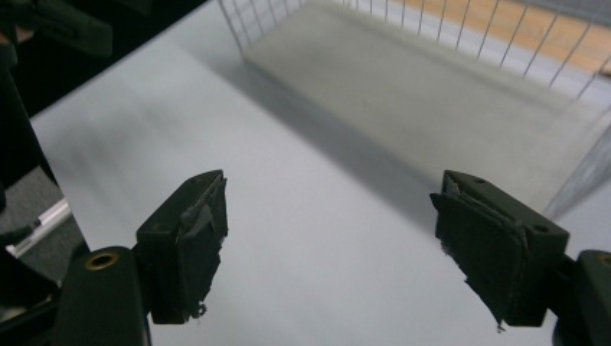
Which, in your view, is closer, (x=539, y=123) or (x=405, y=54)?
(x=539, y=123)

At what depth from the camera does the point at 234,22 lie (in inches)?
19.11

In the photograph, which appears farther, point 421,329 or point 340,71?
point 340,71

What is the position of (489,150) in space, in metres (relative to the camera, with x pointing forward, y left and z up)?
(0.300, -0.178, 0.021)

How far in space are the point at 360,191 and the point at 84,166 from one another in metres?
0.351

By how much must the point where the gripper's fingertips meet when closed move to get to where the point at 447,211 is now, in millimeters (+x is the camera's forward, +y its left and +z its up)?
(-20, -33, -5)

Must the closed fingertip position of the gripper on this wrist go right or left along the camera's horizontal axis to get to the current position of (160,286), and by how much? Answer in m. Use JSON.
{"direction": "left", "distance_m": 0.041}

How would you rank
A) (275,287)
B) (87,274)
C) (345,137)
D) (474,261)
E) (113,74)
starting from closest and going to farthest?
(87,274)
(474,261)
(275,287)
(345,137)
(113,74)

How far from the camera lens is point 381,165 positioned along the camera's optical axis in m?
0.318

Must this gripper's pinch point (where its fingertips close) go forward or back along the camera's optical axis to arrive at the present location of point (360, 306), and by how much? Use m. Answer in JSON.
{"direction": "forward", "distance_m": 0.148}

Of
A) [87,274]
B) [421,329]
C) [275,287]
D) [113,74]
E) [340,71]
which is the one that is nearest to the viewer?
[87,274]

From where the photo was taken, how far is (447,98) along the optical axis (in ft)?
1.107

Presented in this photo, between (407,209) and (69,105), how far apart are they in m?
0.497

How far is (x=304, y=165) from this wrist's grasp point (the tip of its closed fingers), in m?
0.225

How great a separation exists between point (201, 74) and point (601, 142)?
0.458 metres

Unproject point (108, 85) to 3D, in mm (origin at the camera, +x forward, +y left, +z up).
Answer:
(470, 296, 131)

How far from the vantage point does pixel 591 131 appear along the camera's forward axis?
0.939 feet

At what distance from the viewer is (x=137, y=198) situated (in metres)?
0.360

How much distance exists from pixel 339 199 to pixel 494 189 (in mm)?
227

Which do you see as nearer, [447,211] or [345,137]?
[447,211]

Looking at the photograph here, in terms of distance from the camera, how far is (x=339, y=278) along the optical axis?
0.898 ft

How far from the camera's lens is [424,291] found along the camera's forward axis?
25.5 cm

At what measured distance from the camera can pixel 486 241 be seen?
7.7cm

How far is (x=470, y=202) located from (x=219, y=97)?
382mm

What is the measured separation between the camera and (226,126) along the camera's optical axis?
388 mm

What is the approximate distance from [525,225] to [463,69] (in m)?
0.337

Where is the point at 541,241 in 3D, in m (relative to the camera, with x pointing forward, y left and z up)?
(0.064, -0.049, -0.014)
